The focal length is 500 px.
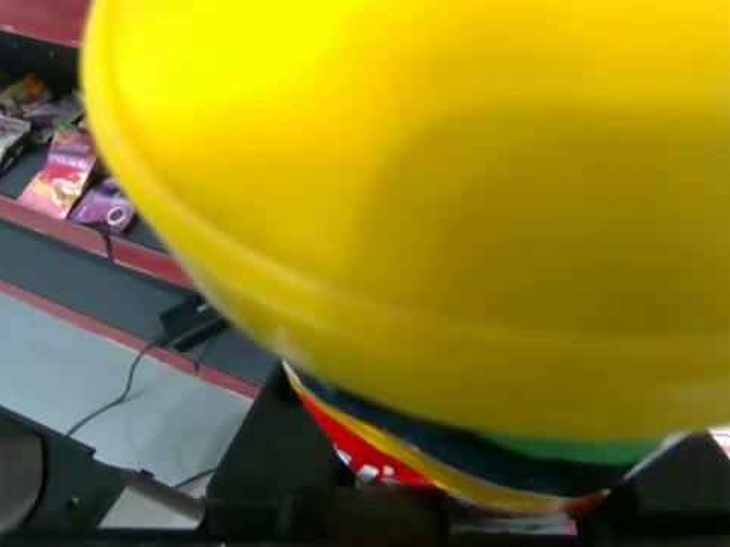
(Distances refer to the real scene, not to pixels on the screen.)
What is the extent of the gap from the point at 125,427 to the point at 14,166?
0.618 m

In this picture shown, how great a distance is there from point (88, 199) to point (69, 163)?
0.289ft

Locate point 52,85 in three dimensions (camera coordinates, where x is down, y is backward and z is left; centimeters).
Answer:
(-38.0, -107.0, 62.9)

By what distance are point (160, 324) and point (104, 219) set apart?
460 mm

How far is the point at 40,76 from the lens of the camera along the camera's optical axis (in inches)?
42.50

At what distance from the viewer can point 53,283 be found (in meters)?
1.374

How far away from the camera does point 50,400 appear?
128.2 centimetres

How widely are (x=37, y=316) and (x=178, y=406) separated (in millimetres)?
503

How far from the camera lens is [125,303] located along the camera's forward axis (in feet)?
4.240

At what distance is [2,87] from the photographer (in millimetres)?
1074

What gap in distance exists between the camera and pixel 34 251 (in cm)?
143.2

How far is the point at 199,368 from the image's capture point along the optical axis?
115.5 centimetres

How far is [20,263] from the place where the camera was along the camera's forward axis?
1422 millimetres

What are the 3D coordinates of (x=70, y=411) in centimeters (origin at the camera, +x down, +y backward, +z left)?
(33.0, -126.1, 70.0)

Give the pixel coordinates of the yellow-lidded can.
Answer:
[504,228]
